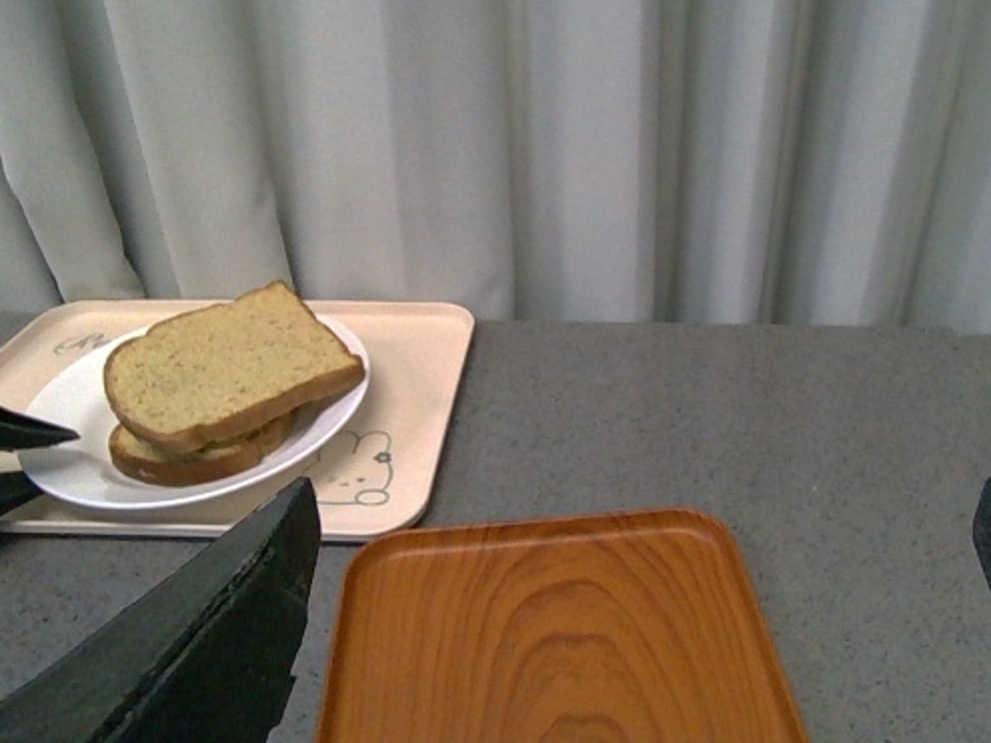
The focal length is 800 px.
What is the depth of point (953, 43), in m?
0.59
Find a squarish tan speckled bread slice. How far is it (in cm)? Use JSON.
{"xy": [211, 373], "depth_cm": 48.7}
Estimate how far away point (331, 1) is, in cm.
55.4
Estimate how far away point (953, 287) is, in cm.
69.0
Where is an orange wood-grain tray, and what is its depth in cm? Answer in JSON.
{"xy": [593, 649], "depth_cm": 40.0}
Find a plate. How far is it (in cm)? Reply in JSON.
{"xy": [77, 473], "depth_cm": 50.3}
